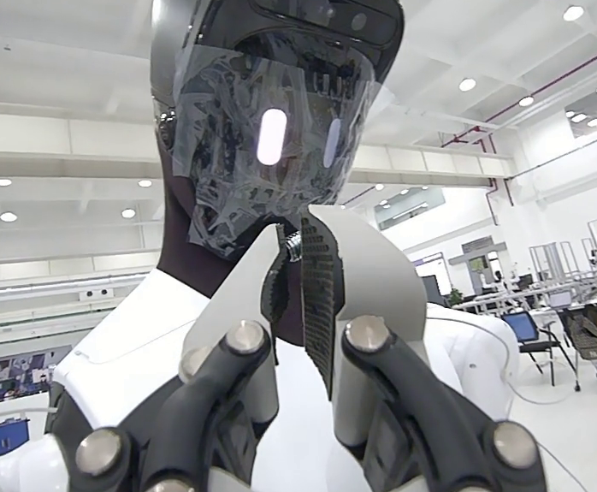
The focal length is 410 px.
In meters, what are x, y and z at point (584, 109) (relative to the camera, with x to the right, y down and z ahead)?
(4.021, -1.934, 5.430)

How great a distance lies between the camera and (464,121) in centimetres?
589.1

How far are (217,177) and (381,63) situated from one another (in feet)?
0.467

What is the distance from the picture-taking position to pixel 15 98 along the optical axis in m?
4.303

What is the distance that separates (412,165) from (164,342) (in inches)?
237.22

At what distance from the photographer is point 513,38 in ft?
15.012

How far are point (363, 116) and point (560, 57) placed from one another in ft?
20.395

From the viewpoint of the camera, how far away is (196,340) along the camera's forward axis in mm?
91

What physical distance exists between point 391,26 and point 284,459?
27.6 centimetres

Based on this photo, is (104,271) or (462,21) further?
(104,271)

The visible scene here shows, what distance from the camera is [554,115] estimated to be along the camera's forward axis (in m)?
5.753

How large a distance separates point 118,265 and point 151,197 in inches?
46.04

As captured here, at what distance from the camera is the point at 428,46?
454.8 centimetres

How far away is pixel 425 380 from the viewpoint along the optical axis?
0.249ft

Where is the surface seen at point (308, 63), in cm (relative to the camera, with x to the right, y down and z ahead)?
(0.3, -11.2, 25.4)

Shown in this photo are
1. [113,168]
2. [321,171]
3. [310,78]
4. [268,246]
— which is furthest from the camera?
[113,168]

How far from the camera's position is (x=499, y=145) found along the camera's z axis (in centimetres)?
637.2

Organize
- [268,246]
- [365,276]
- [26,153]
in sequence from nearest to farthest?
[365,276], [268,246], [26,153]

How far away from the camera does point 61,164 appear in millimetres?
4421

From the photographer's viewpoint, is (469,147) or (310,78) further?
(469,147)

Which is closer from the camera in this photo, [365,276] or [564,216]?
[365,276]

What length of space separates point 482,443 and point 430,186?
21.197 feet

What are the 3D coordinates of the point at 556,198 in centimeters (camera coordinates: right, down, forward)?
(372.8, -68.0, 571.7)
